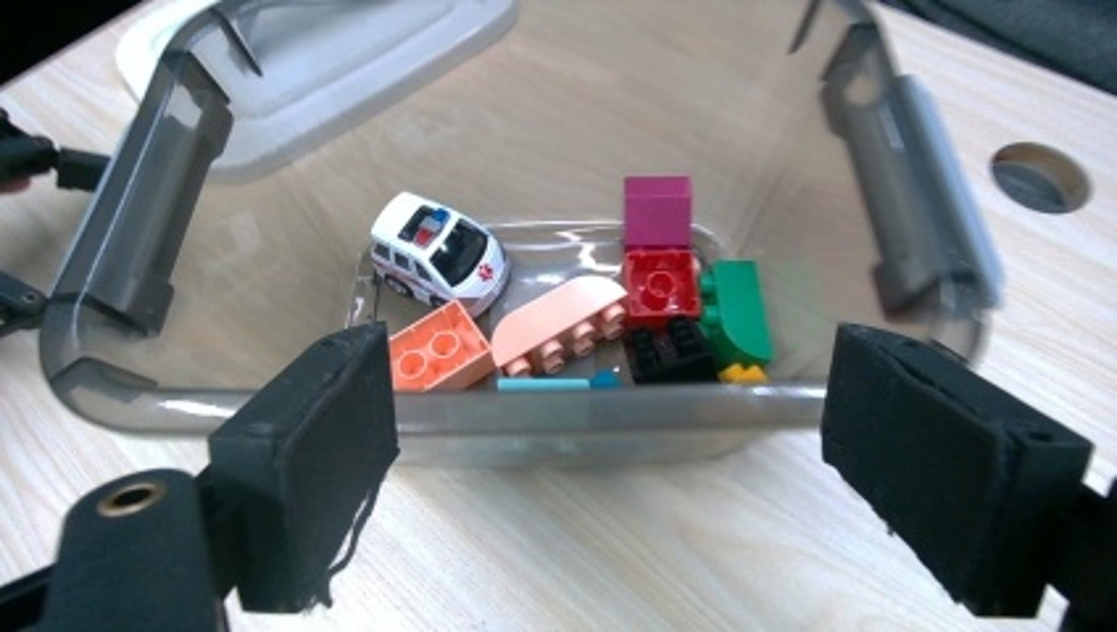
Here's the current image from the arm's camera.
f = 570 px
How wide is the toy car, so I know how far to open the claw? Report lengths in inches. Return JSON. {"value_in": 1.8}
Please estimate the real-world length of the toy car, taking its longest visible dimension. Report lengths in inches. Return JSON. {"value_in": 2.6}
